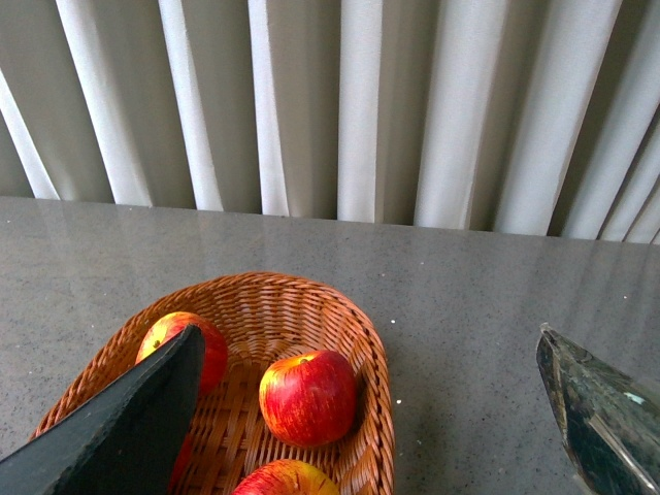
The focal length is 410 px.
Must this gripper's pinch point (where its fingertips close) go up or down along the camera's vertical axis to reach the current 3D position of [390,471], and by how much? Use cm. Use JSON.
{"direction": "down", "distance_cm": 11.1}

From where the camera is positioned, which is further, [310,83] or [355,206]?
[355,206]

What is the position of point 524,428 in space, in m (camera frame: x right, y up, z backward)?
(0.173, -0.155, -0.361)

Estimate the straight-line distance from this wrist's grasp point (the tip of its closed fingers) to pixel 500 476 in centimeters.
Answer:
29.9

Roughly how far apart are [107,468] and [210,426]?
30.4 centimetres

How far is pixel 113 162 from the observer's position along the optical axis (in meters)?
0.688

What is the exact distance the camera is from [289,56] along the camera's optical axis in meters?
0.554

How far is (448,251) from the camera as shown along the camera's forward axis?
61.7 cm

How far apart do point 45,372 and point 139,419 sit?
434mm

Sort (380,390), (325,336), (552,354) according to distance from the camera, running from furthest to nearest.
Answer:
(325,336), (380,390), (552,354)

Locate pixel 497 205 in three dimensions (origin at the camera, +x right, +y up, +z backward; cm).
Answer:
(28.2, 7.9, -68.6)

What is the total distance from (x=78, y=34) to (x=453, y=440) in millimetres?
684

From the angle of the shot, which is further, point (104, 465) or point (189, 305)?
point (189, 305)

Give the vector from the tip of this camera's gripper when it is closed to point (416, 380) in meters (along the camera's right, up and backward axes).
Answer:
(0.077, -0.104, -0.305)

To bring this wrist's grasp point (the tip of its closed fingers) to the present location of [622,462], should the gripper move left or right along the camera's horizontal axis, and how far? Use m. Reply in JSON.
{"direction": "right", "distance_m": 0.043}

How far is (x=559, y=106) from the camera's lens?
55.4 centimetres

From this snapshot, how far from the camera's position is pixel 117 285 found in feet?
1.765

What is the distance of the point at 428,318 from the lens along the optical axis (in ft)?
1.596

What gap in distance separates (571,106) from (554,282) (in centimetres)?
23.6

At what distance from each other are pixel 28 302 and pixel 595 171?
2.620 ft

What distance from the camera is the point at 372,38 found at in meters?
0.527

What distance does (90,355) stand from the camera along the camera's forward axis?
1.418ft

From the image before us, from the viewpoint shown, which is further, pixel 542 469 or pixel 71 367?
pixel 71 367

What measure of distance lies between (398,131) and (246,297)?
1.165ft

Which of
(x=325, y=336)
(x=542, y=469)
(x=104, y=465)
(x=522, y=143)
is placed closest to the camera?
(x=104, y=465)

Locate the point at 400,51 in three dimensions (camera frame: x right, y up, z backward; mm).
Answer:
(98, 276, -559)

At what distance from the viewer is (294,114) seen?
60.0 cm
